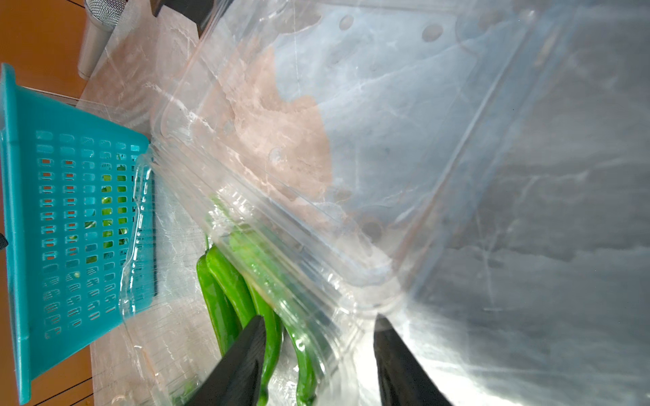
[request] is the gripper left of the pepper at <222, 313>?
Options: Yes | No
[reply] No
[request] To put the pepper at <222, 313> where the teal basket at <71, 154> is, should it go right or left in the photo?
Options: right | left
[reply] left
